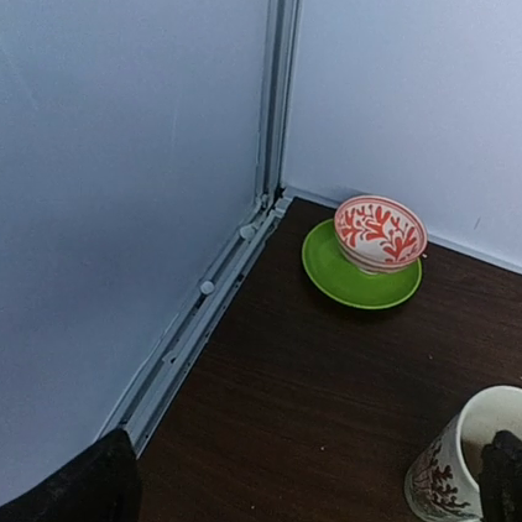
If you stood in front of the camera, facing it, which way, left or right, would you turn your head to look straight at the mug?
=> left
Is there more horizontal room between the mug and the left edge of the photo than between it and the right edge?
=> yes
